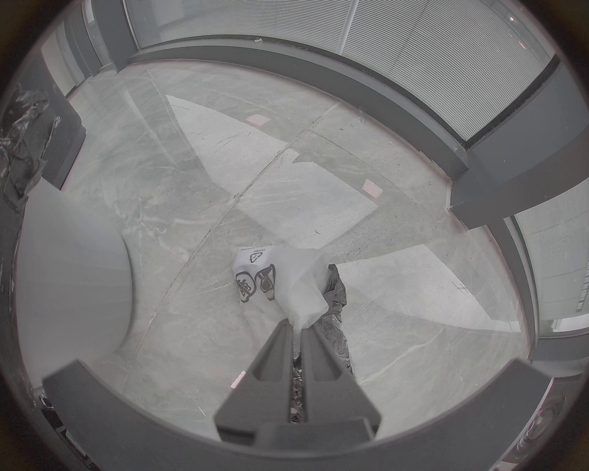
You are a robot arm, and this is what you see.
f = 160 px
**Estimate depth: pixel <435, 305>. [centimetres] Tell me briefly.**
Around 17.8 cm.

**Report the depth value at pixel <183, 363>. [centimetres] Tell me briefly.**
13.3 cm or so.

**Kindly provide the distance between pixel <319, 209> and pixel <185, 122>. [centimetres] Tell me briefly.**
~29.2 cm

**Between pixel <191, 223> and pixel <365, 367>, what's the distance in centimetres? Tell me briefly.**
About 28.4 cm.

**Tell me how far into the scene pixel <191, 223> sits, measured from the camera. [centimetres] Tell me briefly.**
Roughly 18.2 cm.

